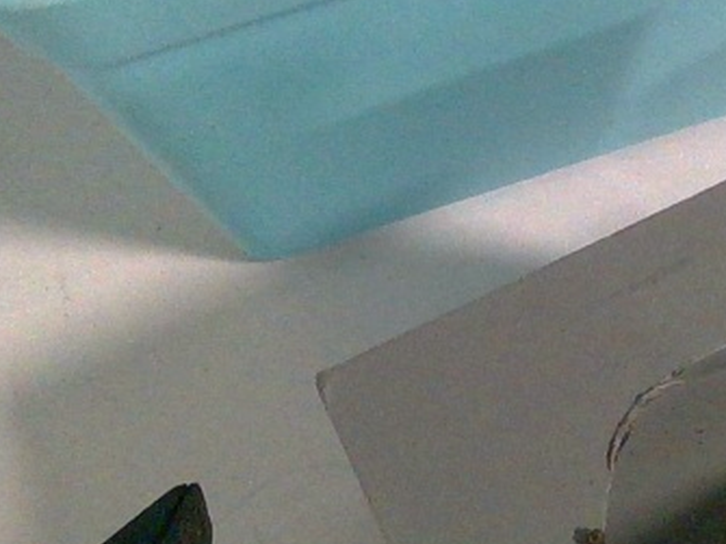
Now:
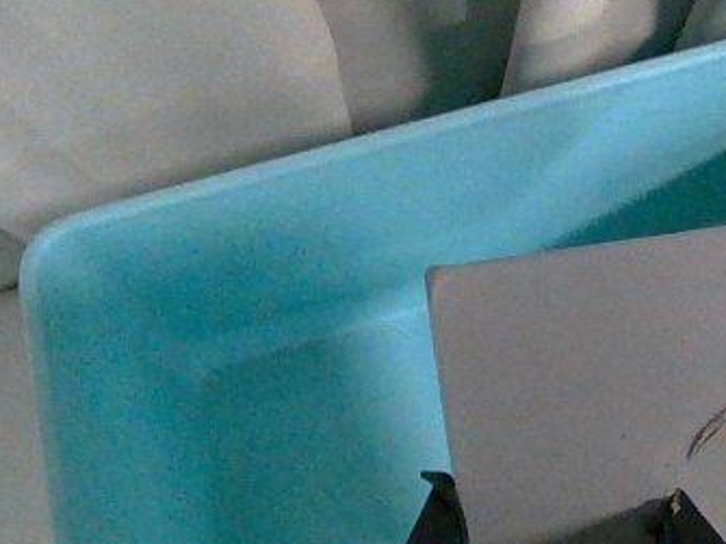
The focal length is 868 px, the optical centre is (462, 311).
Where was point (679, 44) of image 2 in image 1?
out of view
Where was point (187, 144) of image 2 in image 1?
out of view
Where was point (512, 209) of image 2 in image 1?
out of view
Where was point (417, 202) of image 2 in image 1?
out of view
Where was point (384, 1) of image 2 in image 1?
out of view
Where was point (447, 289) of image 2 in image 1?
moved
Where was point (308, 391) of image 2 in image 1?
out of view
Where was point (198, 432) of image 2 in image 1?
out of view
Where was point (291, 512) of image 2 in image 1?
out of view
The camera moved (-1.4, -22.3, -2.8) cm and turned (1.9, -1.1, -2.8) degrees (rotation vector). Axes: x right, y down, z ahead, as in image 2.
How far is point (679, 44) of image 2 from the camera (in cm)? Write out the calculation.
Same point in image 1: out of view, so can't triangulate
Depth by eye ≈ 27.9 cm
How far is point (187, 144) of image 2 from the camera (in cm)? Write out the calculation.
Same point in image 1: out of view, so can't triangulate
Depth by eye ≈ 22.7 cm
